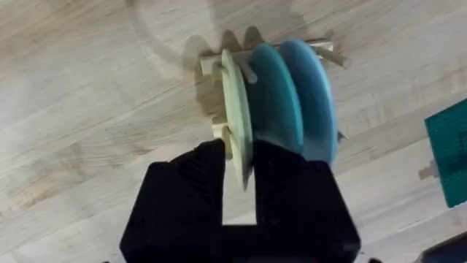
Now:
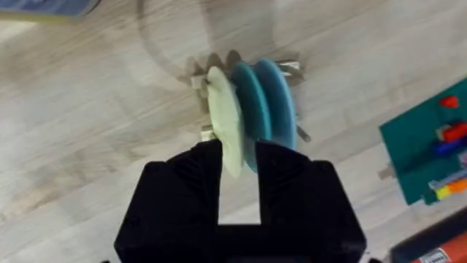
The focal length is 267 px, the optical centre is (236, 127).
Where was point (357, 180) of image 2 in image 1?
[393, 180]
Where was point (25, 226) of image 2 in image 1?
[24, 222]
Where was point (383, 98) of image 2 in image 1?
[434, 85]
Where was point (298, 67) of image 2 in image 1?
[331, 48]
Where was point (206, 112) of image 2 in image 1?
[220, 102]
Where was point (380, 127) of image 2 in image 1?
[426, 120]
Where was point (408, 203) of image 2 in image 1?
[450, 205]
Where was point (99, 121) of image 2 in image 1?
[96, 111]
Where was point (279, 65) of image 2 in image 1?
[310, 45]
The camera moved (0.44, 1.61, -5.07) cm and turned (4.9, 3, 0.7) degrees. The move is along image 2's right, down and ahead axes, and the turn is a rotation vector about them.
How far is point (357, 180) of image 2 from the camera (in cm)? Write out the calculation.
Match in image 1: (393, 180)
Lens distortion: small
With the camera's turn undone = (393, 180) rotated by (-4.9, -3, -0.7) degrees = (378, 200)
Shift in x = 378 - 357 = 21 px
Pixels from centre = 378 - 236 = 142 px
Depth = (focal length × move right - pixels from centre × move ahead) / shift = (267 × 0.44 - 142 × (-5.07)) / 21 = (117.48 - (-719.94)) / 21 = 837.42 / 21 = 39.9 cm
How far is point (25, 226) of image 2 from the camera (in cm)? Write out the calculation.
Match in image 1: (24, 222)
Lens distortion: small
With the camera's turn undone = (24, 222) rotated by (-4.9, -3, -0.7) degrees = (-7, 257)
Shift in x = -7 - 25 = -32 px
Pixels from centre = -7 - 236 = -243 px
Depth = (focal length × move right - pixels from centre × move ahead) / shift = (267 × 0.44 - (-243) × (-5.07)) / (-32) = (117.48 - 1232.01) / (-32) = -1114.53 / (-32) = 34.8 cm
